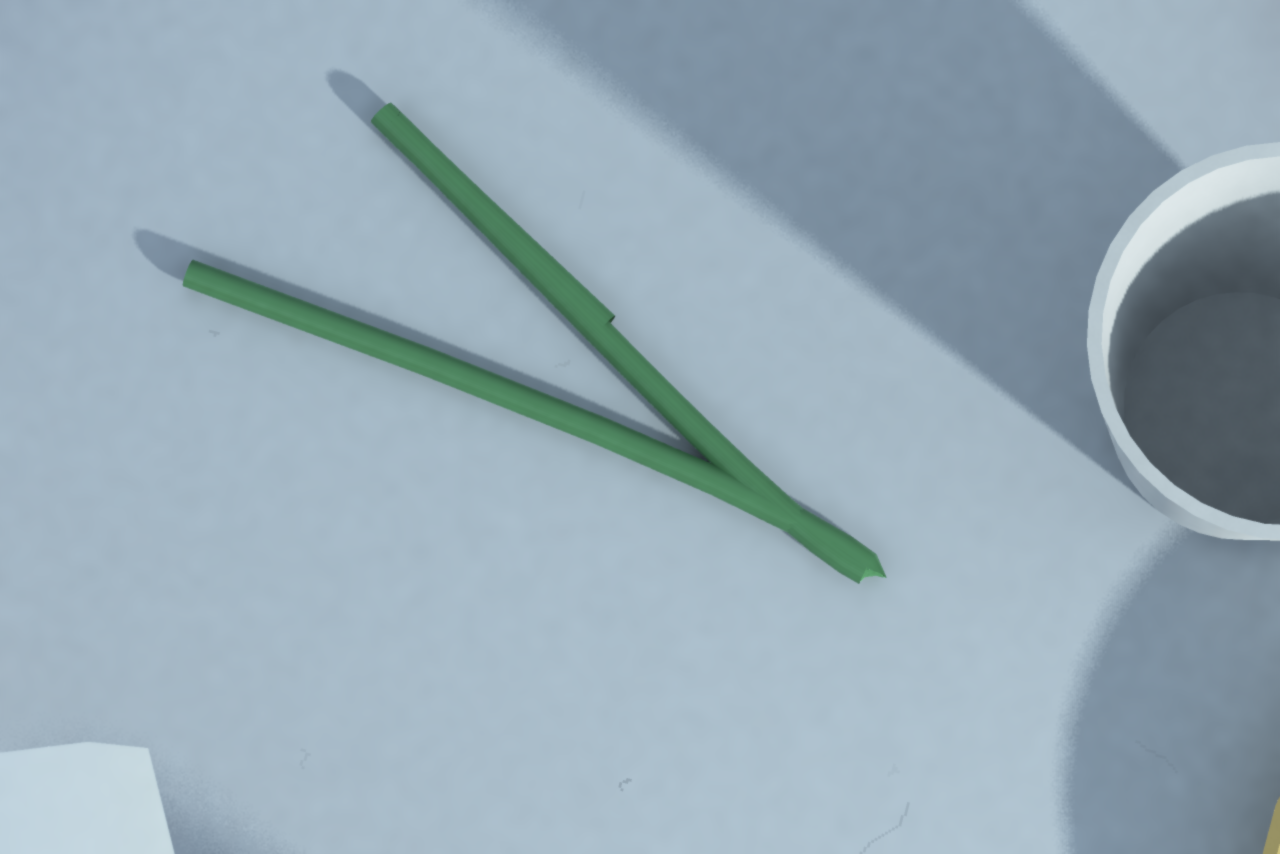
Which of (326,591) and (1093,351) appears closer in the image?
(1093,351)

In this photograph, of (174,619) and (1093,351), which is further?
(174,619)

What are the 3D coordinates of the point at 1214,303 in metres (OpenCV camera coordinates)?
(0.127, -0.027, 1.153)

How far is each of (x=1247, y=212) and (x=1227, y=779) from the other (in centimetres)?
12.8

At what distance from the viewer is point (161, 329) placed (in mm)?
1156

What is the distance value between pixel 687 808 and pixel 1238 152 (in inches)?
7.55

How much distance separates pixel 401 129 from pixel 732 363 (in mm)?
90

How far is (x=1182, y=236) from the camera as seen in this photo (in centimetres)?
110.2

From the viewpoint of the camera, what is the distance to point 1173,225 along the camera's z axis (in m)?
1.090

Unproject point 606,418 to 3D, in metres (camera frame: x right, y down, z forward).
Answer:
(-0.007, -0.002, 1.148)

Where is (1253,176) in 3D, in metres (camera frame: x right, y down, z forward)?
(0.127, -0.052, 1.080)

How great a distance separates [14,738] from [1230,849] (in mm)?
266

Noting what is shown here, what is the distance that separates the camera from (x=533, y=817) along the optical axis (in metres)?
1.139

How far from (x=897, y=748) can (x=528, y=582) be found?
8.9cm

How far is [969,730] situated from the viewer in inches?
44.96

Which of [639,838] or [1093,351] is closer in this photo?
[1093,351]

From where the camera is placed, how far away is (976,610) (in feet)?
3.760

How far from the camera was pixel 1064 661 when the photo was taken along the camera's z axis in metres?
1.144

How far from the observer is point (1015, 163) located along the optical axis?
3.811ft

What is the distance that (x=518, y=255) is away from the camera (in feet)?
3.781

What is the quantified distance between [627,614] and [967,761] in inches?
3.19
